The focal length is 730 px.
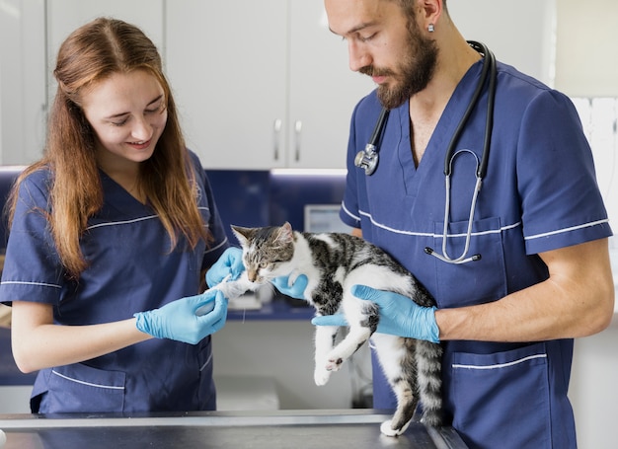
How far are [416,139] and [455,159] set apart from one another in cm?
16

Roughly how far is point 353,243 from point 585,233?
1.63 feet

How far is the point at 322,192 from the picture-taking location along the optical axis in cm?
340

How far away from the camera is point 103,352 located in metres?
1.46

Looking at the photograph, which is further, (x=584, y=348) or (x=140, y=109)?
(x=584, y=348)

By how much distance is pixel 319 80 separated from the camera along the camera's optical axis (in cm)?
295

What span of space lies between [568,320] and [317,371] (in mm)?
496

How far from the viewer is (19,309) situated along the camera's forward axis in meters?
1.50

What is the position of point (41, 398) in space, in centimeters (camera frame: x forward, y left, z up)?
(163, 59, -39)

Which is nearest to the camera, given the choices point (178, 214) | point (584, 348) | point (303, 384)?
point (178, 214)

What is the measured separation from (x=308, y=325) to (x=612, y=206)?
1484 mm

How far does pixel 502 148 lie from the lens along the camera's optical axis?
137 cm

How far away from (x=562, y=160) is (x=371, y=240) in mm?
504

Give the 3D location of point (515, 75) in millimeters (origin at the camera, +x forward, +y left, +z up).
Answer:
(1446, -409, 294)

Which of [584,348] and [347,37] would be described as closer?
[347,37]

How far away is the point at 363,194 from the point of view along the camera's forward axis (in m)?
1.72

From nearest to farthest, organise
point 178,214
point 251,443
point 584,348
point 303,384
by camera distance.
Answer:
1. point 251,443
2. point 178,214
3. point 584,348
4. point 303,384

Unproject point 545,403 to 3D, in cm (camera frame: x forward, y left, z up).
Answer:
(139, -45, -34)

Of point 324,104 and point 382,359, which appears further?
point 324,104

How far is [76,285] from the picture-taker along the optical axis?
1549 millimetres

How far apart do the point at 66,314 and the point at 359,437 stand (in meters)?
0.67

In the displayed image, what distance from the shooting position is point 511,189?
1352mm

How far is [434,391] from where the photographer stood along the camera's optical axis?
141 cm
